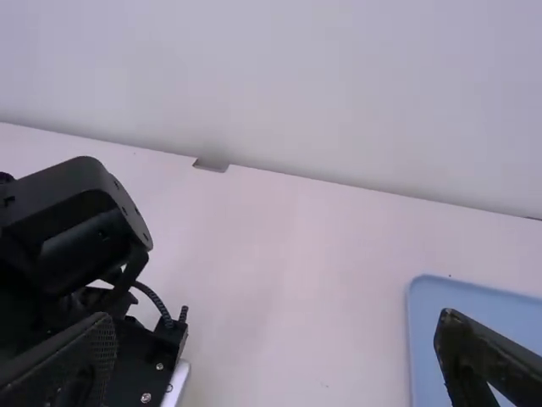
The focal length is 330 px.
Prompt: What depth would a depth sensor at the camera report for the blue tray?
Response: 407 millimetres

